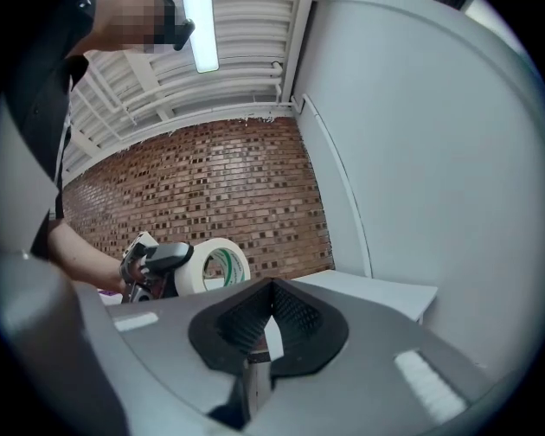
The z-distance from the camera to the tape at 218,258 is 21.3 centimetres.
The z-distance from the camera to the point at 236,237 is 99.9 centimetres.
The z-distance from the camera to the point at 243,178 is 110.8 centimetres.
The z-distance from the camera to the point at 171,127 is 116.5 centimetres.
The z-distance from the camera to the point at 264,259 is 98.5 centimetres.
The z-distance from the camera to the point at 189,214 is 99.7 centimetres.
